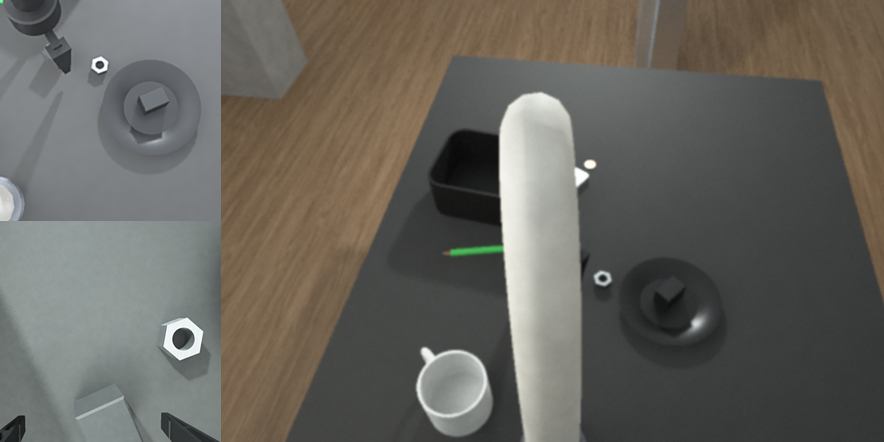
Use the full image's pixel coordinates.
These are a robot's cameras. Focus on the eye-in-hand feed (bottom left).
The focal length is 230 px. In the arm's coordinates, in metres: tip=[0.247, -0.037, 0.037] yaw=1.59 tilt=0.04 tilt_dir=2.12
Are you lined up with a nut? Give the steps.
Nut: pixel (189, 340)
Going straight down, the gripper lands at: (91, 411)
Gap right in the image ≈ 0.071 m
Gap up in the image ≈ 0.053 m
Image right, in the arm's axes = (cos(yaw), sin(yaw)) = (cos(1.59), sin(1.59)) = (-0.019, 1.000)
Image up, in the arm's axes = (-sin(yaw), cos(yaw)) = (-1.000, -0.019)
Move = gap right × image right + gap up × image up = 0.071 × (-0.019, 1.000) + 0.053 × (-1.000, -0.019) = (-0.054, 0.070) m
Target = tip + move = (0.247, -0.037) + (-0.054, 0.070) = (0.193, 0.033) m
Length of the move = √((-0.054)² + 0.070²) = 0.088 m
Lined up (within 0.02 m)? 0.088 ≥ 0.02, so no
